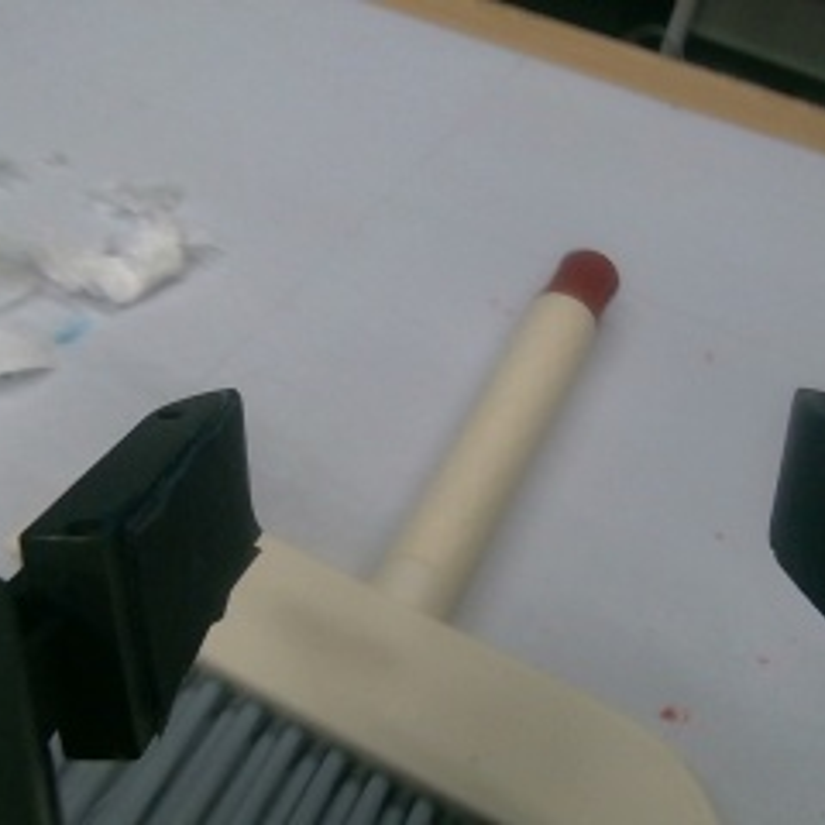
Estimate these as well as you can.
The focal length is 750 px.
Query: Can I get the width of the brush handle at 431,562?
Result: Around 2.1 centimetres.
